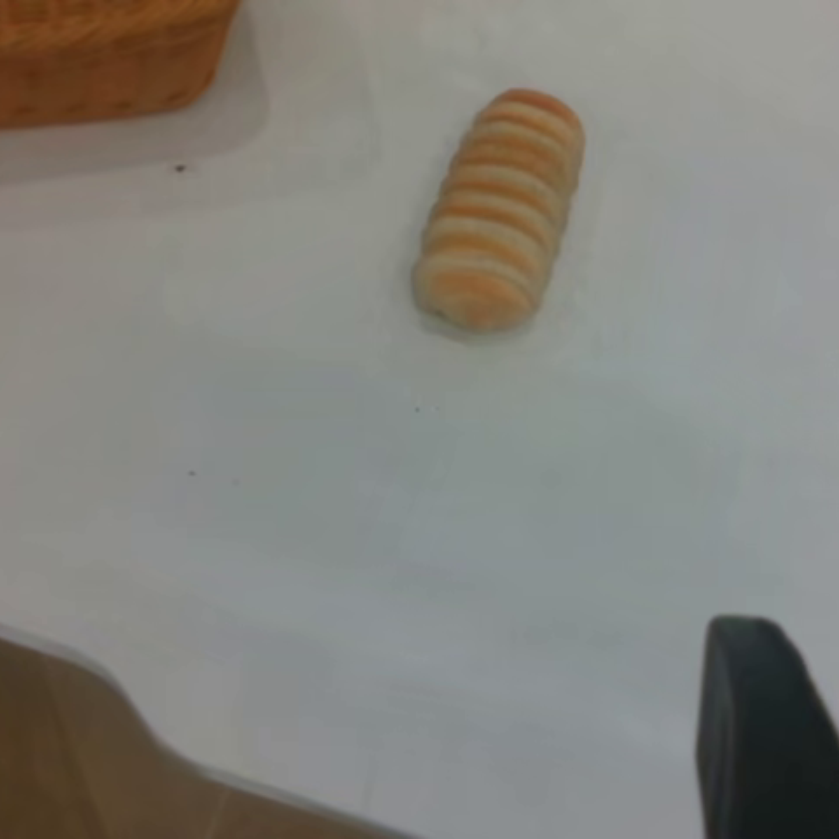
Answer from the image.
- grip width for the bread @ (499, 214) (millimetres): 63
